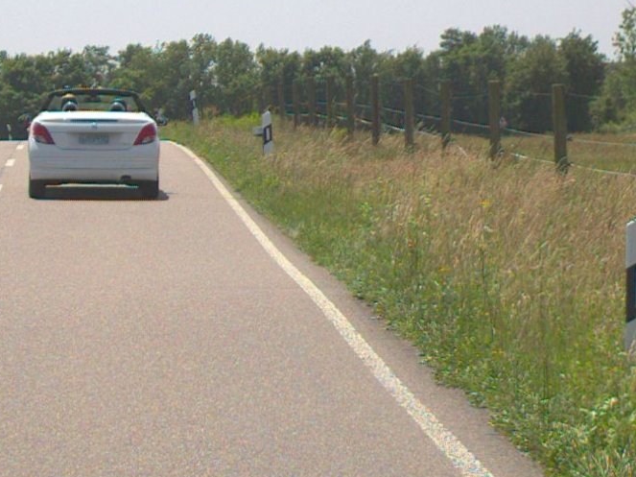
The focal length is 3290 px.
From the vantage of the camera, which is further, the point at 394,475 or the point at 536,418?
the point at 536,418

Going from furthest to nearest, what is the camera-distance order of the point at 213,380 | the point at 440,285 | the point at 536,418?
1. the point at 440,285
2. the point at 213,380
3. the point at 536,418

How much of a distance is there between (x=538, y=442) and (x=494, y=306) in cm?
546

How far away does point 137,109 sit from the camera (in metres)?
41.1

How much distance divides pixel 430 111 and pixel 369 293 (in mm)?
23175

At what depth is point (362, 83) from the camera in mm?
62210

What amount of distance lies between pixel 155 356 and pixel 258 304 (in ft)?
13.3

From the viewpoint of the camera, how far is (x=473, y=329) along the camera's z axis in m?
18.6

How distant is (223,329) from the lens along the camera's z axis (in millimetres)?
20550

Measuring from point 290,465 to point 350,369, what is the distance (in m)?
4.62

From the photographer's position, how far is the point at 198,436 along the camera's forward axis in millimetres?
14580

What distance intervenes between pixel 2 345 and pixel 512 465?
6399mm

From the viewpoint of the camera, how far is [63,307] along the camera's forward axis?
22.3 metres

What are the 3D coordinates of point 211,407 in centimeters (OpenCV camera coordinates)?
(-52, 82, 1600)

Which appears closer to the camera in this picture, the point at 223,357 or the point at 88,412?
the point at 88,412

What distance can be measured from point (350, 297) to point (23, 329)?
341 centimetres

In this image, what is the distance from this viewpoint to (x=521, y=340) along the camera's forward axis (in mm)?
17954

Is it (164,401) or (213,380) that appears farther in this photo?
(213,380)

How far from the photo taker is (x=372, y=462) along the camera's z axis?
538 inches

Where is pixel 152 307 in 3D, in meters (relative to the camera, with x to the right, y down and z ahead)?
(-1.13, 0.47, 22.24)

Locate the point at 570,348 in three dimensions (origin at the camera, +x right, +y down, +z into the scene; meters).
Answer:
(1.27, 0.55, 16.70)

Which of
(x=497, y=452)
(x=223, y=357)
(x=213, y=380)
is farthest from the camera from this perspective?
(x=223, y=357)

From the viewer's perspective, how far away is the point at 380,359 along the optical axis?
18.8 meters
